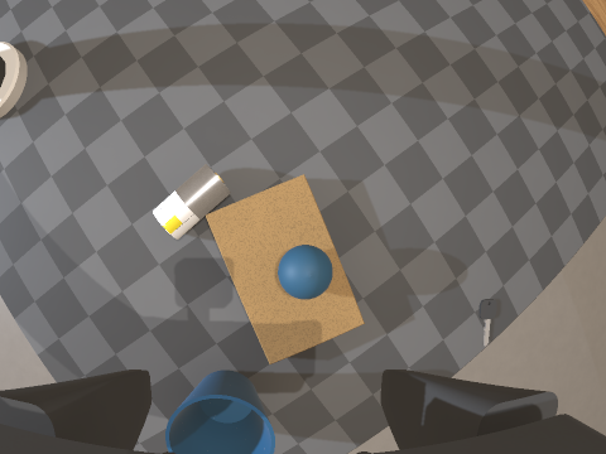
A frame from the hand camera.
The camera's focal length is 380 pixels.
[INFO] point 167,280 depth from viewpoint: 32.8 cm
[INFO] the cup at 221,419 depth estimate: 32.9 cm
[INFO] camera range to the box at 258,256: 31.4 cm
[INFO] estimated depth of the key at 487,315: 36.6 cm
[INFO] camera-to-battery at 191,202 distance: 30.0 cm
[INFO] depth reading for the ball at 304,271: 27.6 cm
